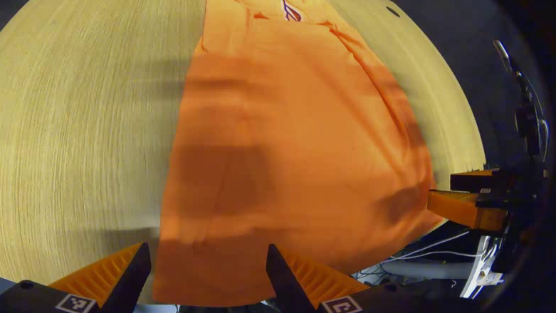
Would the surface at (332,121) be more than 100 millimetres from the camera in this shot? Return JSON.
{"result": true}
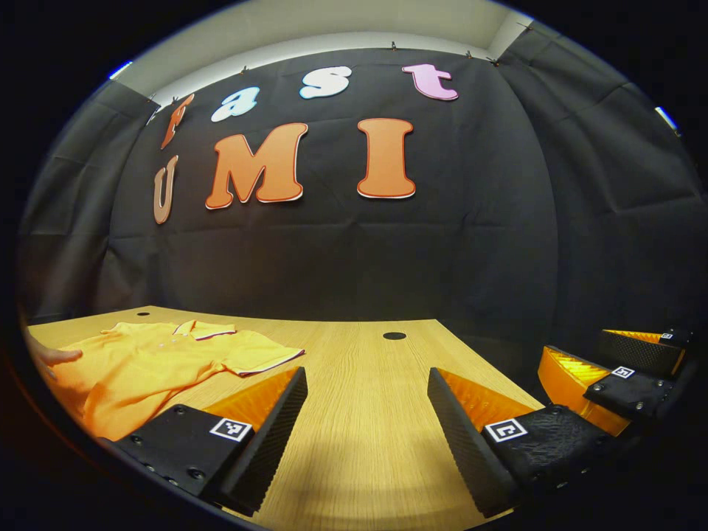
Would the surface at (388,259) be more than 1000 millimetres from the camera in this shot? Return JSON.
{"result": false}
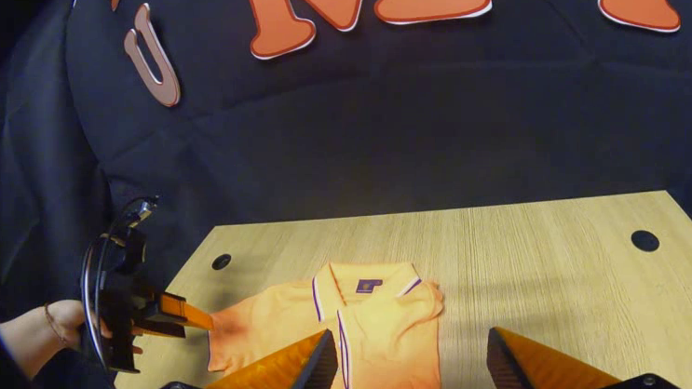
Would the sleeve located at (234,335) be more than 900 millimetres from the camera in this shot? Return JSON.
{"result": false}
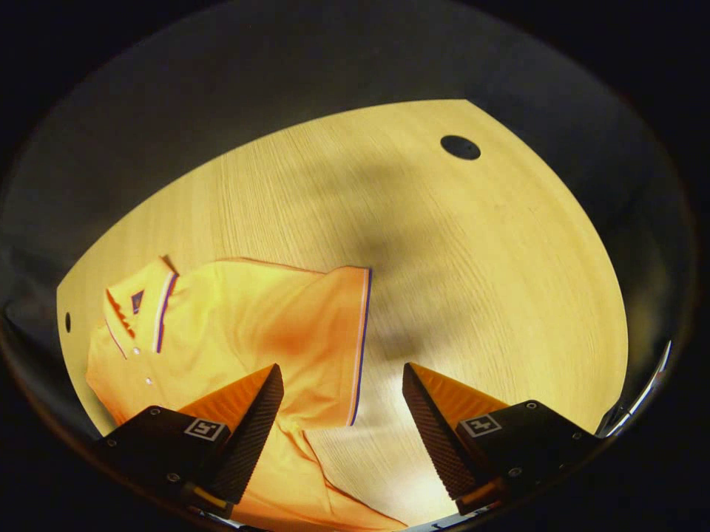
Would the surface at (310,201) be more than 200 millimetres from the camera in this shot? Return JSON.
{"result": true}
